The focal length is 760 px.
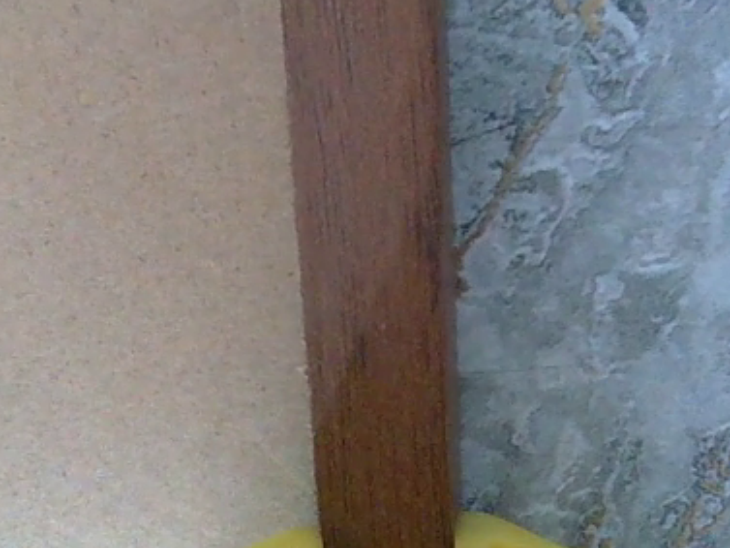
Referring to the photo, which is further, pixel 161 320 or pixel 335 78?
pixel 161 320

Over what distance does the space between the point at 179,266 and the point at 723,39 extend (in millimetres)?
70

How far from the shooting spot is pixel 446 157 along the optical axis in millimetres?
80

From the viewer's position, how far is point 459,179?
0.090 metres

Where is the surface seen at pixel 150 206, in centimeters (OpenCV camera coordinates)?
(-2.8, -0.9, 9.8)

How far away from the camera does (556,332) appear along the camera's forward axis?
0.303 ft

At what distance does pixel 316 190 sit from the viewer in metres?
0.081

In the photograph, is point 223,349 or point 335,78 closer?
point 335,78

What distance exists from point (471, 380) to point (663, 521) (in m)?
0.031

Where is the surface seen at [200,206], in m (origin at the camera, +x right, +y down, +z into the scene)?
(-0.021, -0.009, 0.097)

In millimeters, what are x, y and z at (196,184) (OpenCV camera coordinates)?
(-21, -11, 96)

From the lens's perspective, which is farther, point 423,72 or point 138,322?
point 138,322

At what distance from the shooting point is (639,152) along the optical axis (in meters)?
0.086

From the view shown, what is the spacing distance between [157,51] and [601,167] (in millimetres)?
55

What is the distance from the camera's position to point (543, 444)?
0.096 metres

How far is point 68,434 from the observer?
0.108 meters

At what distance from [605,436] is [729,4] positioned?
52 mm

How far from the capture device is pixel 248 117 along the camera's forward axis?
0.093 metres

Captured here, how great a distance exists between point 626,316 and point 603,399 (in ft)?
0.036

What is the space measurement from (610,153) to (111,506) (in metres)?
0.083

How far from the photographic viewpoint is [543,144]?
8.8 centimetres
